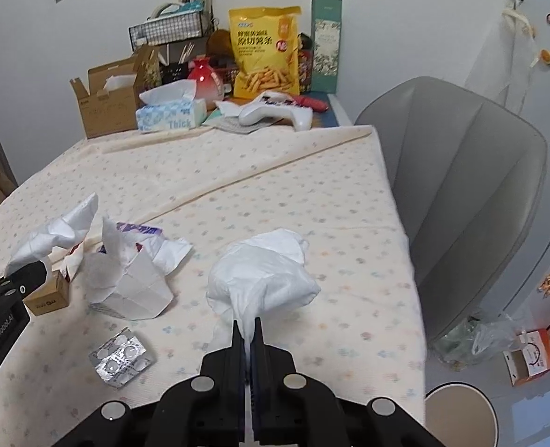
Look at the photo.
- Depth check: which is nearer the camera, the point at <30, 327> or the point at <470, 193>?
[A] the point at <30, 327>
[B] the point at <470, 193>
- [A]
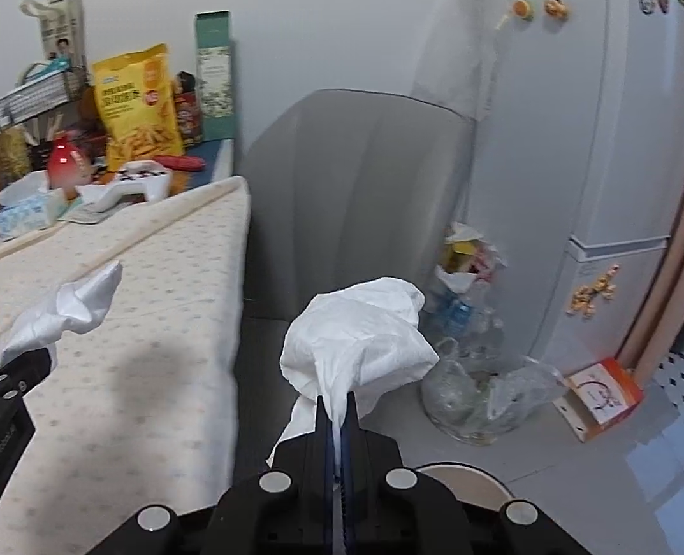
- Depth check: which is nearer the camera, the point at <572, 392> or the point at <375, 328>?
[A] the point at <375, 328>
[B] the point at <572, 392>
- [A]
